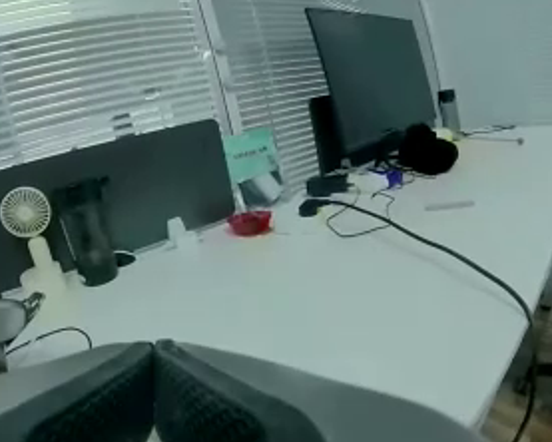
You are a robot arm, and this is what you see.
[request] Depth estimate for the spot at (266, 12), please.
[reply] 76.9 centimetres from the camera.
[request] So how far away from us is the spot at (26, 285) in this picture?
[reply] I'd estimate 38.3 centimetres.
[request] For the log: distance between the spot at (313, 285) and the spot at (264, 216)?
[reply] Roughly 26.8 centimetres in a straight line.
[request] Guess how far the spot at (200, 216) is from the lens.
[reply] Its depth is about 66.3 centimetres.
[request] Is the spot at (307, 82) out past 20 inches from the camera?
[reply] Yes.
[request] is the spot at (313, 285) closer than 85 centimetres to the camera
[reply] Yes.
